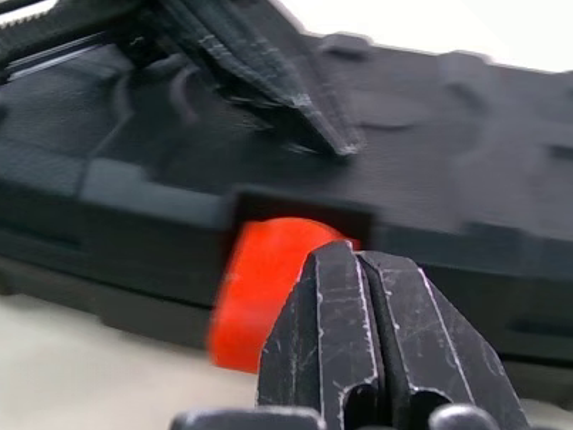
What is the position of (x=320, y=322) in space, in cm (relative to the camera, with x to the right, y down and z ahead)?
(0.4, 1.4, 7.1)

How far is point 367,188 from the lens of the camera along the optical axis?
0.484 feet

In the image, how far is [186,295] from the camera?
6.12 inches

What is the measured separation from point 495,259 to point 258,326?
0.06 meters

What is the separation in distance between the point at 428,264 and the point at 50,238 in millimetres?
102

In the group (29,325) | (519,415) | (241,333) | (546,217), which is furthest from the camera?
(29,325)

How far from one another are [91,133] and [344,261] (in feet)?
0.33

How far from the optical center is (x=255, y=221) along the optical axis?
14.3 cm

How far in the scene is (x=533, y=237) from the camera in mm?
137

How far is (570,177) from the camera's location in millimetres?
162

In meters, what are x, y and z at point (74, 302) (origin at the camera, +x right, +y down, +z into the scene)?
(-0.066, 0.027, 0.176)

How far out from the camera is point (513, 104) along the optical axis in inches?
7.77

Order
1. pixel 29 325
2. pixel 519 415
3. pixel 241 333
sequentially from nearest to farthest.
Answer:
1. pixel 519 415
2. pixel 241 333
3. pixel 29 325

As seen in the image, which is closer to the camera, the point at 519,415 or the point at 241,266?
the point at 519,415

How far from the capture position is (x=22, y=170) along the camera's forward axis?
0.489 ft

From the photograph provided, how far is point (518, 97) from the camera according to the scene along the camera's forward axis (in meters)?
0.20

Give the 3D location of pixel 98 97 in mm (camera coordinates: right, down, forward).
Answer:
(-57, -36, 176)

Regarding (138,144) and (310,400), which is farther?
(138,144)

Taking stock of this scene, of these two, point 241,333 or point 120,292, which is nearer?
point 241,333

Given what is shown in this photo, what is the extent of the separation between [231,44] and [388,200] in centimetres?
6.1

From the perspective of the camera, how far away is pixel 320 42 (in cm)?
21.8

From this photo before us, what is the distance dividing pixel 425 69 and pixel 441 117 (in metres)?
0.04

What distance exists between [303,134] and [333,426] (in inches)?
4.34
